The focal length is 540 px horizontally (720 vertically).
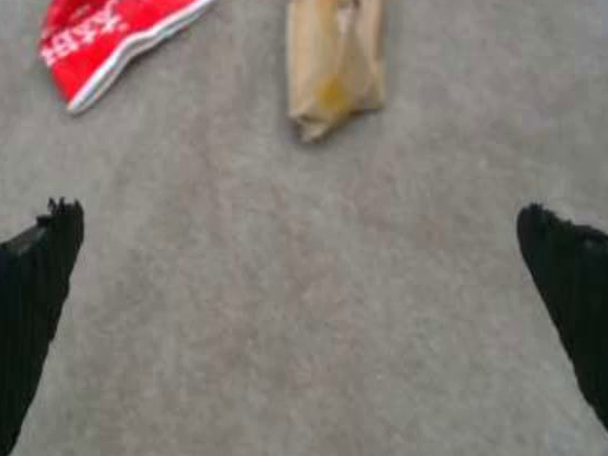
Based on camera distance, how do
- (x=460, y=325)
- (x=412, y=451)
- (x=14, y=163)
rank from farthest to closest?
(x=14, y=163)
(x=460, y=325)
(x=412, y=451)

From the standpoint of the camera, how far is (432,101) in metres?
0.47

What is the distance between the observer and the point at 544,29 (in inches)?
20.96

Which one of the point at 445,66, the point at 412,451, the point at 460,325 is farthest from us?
the point at 445,66

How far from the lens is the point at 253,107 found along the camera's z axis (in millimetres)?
451

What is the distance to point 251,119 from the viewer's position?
445 mm

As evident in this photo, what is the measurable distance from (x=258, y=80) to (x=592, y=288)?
0.39m

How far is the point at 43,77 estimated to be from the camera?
17.59 inches

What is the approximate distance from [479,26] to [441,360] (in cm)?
28.0

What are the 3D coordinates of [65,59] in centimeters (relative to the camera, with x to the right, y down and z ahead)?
(-20.1, -10.6, 43.6)

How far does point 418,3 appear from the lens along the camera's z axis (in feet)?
1.76

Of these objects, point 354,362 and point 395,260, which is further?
point 395,260

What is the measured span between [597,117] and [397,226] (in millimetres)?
209

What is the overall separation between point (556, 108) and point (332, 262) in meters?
0.24

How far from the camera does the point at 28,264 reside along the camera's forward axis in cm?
9.5

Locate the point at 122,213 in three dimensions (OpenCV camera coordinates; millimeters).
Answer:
(-135, -8, 388)

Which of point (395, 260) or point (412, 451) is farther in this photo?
point (395, 260)

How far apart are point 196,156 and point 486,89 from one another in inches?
10.17

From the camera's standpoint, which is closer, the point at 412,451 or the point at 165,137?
the point at 412,451

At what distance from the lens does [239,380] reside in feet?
1.11

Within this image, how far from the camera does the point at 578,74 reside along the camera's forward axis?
50.5 centimetres

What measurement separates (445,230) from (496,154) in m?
0.08

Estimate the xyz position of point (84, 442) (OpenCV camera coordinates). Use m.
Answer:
(-0.131, 0.096, 0.309)
